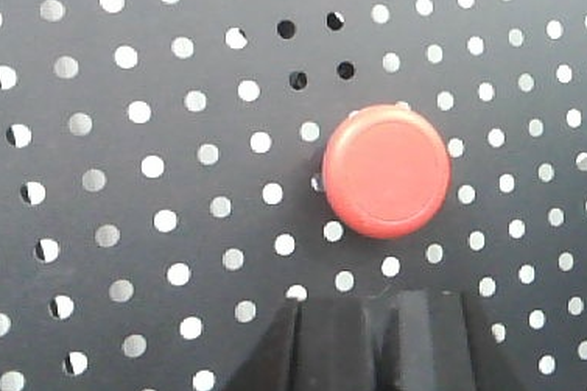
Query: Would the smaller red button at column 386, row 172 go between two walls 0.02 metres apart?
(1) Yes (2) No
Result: 2
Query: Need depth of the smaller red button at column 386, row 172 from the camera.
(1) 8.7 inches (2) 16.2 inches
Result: 1
